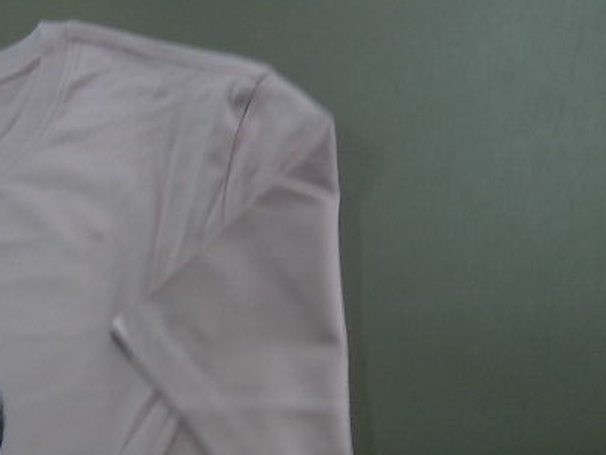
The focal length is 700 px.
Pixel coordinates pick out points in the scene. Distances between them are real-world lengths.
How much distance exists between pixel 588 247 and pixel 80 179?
0.268m

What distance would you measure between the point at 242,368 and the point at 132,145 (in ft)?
0.476

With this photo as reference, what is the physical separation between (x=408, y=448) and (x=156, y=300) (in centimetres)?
14.6

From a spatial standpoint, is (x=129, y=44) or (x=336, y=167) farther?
(x=129, y=44)

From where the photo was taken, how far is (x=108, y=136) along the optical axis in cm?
40.0

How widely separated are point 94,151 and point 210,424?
17.1cm

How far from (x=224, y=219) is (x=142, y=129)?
0.078 m

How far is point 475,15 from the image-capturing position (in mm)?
380

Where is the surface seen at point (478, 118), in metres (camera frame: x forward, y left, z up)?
(0.359, -0.088, 0.054)

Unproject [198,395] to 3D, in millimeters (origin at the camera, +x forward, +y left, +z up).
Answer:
(335, 51, -82)

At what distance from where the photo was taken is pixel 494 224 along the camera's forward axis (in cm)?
33.8

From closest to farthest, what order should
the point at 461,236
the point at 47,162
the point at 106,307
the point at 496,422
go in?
the point at 496,422 < the point at 461,236 < the point at 106,307 < the point at 47,162

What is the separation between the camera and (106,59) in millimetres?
419

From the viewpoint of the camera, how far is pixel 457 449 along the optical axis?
12.02 inches

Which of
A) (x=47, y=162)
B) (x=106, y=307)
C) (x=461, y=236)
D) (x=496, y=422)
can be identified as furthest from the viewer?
(x=47, y=162)

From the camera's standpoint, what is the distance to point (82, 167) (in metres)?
0.397

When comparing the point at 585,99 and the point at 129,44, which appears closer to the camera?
the point at 585,99

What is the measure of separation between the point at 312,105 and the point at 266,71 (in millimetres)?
35

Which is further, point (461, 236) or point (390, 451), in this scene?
point (461, 236)

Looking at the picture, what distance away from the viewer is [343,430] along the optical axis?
1.037 feet

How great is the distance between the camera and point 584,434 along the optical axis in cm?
29.8

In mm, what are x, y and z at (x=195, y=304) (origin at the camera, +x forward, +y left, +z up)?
(352, 55, -39)

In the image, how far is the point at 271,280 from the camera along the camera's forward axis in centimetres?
34.8
